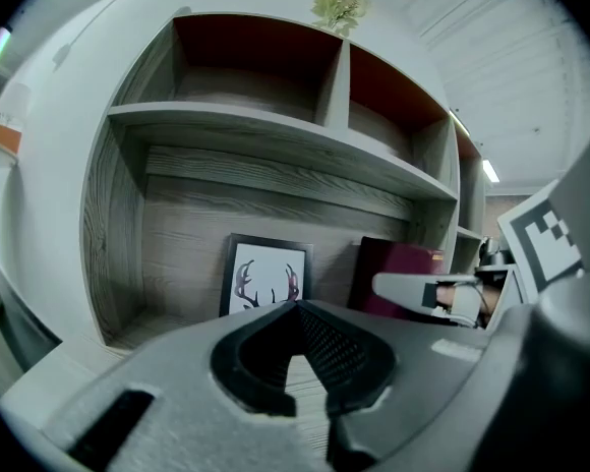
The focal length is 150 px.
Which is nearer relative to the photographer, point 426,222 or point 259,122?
point 259,122

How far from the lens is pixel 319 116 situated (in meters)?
0.217

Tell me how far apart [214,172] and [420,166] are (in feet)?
1.593

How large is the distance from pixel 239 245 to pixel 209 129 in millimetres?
181

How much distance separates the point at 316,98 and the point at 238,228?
320 millimetres

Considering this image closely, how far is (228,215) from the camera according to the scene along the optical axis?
0.852 ft

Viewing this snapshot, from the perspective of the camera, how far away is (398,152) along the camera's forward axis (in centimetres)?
32.6

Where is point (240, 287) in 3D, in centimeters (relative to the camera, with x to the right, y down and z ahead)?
(-8.9, 8.6, 24.0)

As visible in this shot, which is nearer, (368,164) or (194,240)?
(368,164)

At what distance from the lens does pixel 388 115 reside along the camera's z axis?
0.969 feet

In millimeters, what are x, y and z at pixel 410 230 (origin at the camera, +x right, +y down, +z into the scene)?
(305, -12, 351)

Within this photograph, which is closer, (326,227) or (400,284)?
(400,284)

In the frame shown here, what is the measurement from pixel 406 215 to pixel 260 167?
360mm

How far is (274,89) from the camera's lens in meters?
0.238

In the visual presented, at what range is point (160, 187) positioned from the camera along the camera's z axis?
221 mm

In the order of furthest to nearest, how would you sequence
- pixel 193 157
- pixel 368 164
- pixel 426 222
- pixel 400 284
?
pixel 426 222, pixel 193 157, pixel 368 164, pixel 400 284

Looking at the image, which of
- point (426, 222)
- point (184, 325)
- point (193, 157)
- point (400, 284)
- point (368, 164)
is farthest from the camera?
point (426, 222)

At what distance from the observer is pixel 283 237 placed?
288mm

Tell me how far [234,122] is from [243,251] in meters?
0.193

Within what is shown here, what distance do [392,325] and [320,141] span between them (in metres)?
0.186

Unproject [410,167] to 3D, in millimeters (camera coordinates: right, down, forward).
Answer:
(169, -98, 181)

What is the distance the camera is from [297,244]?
0.283 metres

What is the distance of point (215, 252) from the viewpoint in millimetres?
261
